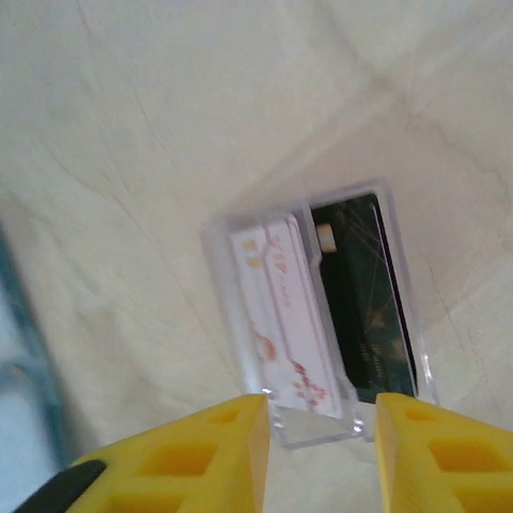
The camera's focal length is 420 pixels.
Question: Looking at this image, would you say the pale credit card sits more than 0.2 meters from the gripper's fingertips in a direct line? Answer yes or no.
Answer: No

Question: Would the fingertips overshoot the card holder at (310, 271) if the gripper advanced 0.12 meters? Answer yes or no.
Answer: Yes

